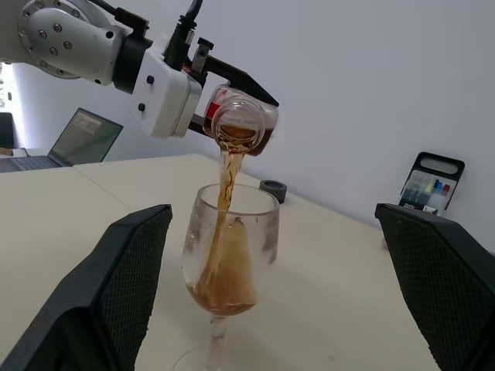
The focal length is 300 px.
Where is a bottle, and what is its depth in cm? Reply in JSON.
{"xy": [240, 121], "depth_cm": 23.1}
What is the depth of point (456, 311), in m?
0.07
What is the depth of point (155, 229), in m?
0.09
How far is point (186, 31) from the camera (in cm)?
20.2
